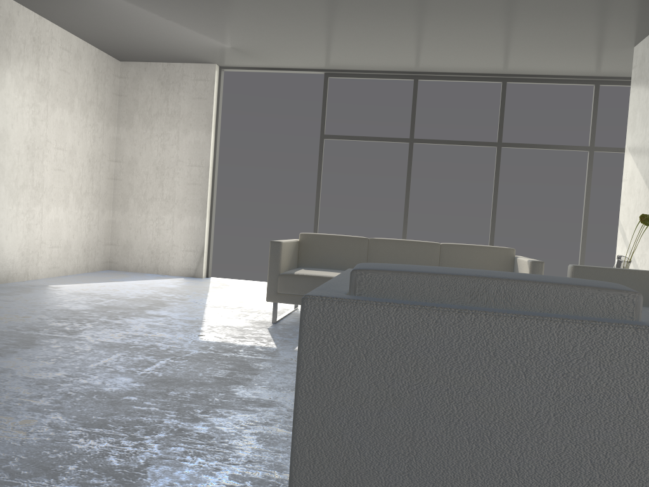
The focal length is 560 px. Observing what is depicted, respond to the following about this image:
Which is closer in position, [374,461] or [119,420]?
[374,461]

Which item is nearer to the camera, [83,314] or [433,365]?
[433,365]

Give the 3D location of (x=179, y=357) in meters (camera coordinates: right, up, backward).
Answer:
(-0.74, -0.59, -2.89)

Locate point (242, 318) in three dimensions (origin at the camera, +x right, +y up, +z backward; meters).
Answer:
(-0.61, -0.55, -4.17)

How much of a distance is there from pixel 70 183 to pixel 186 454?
4.92 meters

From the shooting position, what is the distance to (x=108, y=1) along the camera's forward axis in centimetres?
479

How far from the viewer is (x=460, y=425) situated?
1.08m

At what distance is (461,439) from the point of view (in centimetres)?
108

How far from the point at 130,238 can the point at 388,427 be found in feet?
20.2

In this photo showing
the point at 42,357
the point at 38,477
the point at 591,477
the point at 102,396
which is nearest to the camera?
the point at 591,477

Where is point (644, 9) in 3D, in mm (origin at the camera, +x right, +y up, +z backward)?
(2395, 1746, -4201)

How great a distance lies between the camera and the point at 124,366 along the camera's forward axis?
8.70ft

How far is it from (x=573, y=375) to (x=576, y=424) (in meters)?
0.09

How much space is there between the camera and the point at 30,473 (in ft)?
5.06

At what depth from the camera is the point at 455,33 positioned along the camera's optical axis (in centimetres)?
499

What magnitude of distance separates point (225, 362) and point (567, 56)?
4.49m

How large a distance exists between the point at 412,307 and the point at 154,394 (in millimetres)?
1553

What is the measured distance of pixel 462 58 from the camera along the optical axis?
5656 mm

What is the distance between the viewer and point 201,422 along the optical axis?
6.61 feet

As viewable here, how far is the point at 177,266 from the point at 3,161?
2247 mm

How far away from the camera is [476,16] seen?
456 centimetres

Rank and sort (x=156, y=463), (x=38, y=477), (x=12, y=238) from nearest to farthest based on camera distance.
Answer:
(x=38, y=477) → (x=156, y=463) → (x=12, y=238)
